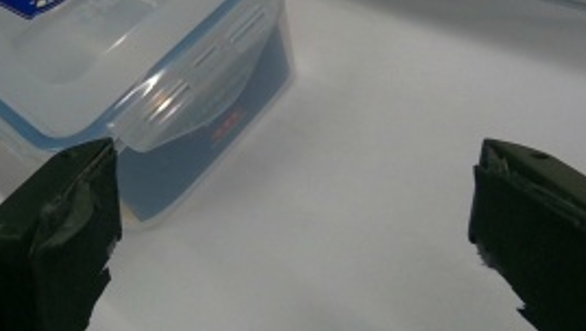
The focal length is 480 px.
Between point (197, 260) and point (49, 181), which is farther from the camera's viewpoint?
point (197, 260)

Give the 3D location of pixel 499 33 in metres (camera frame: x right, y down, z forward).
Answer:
(0.097, -0.063, 0.229)

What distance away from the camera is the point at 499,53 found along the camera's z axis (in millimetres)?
223

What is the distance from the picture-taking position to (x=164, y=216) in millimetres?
203

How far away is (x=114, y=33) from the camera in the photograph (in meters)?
0.17

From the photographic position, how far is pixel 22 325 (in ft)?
0.21

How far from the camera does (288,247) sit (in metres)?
0.19

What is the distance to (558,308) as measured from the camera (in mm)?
79

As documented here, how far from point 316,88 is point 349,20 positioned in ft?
0.16

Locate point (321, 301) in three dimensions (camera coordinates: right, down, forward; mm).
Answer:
(10, 49, 175)

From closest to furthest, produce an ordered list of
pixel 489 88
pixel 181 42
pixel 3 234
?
1. pixel 3 234
2. pixel 181 42
3. pixel 489 88

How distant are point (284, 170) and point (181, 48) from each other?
0.07 m

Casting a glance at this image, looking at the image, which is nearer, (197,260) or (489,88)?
(197,260)

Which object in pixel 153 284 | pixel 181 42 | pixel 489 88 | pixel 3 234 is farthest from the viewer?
pixel 489 88

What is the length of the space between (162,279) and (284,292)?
50mm

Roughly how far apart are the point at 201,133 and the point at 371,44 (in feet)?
0.33

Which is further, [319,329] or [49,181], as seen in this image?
[319,329]

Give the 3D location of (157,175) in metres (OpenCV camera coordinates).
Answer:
(-0.053, 0.004, 0.183)

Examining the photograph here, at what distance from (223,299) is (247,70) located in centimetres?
8.9

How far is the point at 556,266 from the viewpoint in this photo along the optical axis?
79 mm

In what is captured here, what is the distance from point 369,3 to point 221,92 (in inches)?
4.64

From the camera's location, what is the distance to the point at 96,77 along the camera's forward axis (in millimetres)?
158

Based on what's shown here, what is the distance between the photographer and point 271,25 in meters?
0.18
